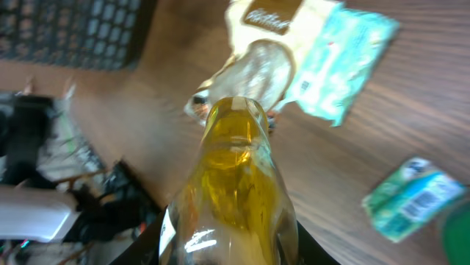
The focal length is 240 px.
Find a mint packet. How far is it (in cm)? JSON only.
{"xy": [418, 190], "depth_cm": 20.1}
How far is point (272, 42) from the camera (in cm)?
31.1
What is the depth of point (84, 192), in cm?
41.5
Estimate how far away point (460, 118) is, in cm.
22.3
